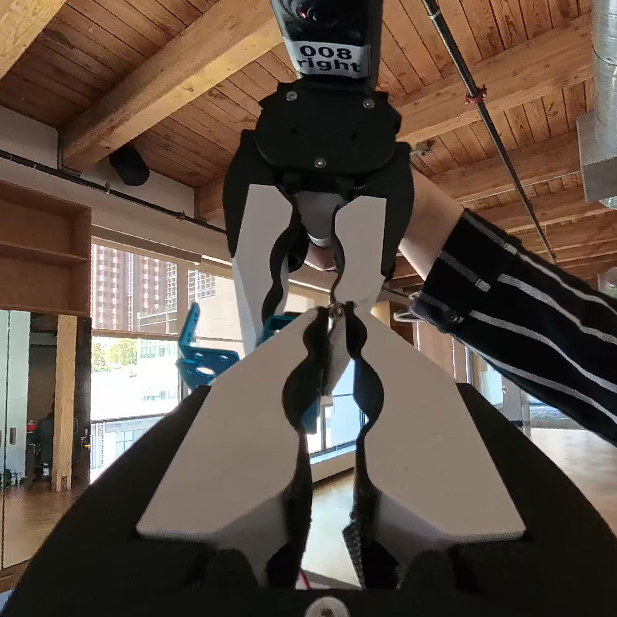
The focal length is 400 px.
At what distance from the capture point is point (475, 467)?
70 millimetres

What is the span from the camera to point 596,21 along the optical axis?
5.291 feet

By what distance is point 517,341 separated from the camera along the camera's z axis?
0.29 m

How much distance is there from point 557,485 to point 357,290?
5.31 inches

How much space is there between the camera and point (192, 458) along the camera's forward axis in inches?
3.01

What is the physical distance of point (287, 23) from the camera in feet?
0.58

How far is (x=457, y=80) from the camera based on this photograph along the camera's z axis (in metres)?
2.69

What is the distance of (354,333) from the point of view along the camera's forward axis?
0.12m

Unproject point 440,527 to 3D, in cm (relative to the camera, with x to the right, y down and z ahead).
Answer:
(2.1, 3.6, 6.0)

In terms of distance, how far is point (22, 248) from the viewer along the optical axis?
2.78 m

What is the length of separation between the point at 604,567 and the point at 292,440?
0.06 m

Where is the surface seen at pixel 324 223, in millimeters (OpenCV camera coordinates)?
(10, -46, 233)

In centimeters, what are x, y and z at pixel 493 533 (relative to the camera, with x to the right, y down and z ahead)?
(3.0, 3.6, 5.8)

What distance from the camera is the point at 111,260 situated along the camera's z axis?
3.67 metres
